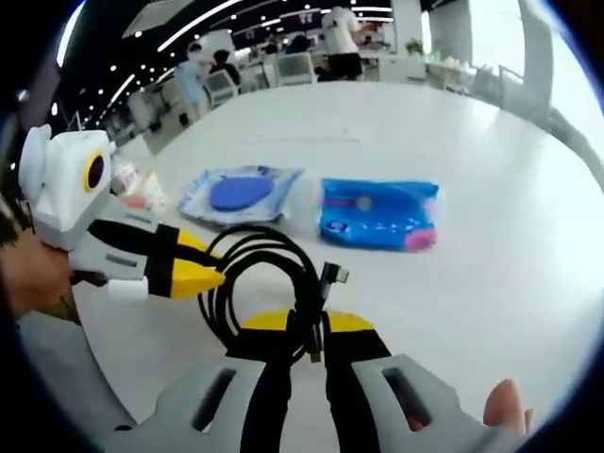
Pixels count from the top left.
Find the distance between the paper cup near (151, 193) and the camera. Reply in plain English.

Along the camera's viewing axis, the paper cup near (151, 193) is 0.269 metres out.

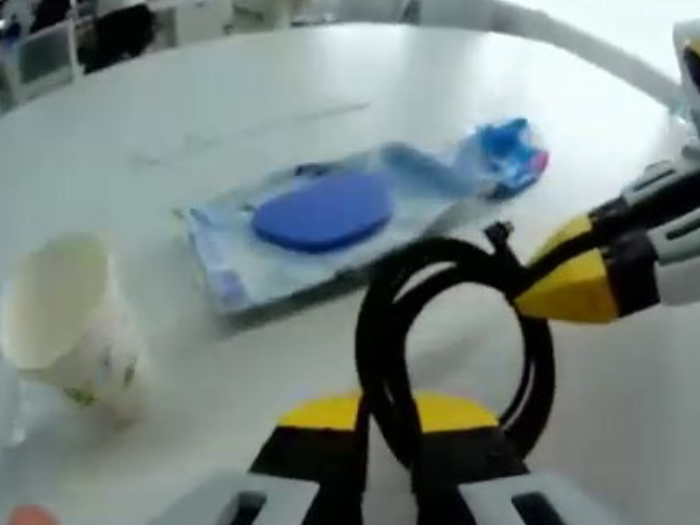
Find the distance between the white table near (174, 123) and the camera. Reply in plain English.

Along the camera's viewing axis, the white table near (174, 123) is 0.373 metres out.

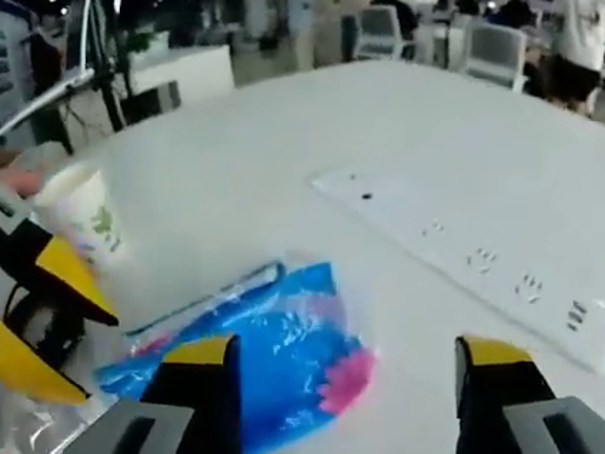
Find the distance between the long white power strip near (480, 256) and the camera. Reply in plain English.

Along the camera's viewing axis, the long white power strip near (480, 256) is 0.191 metres out.

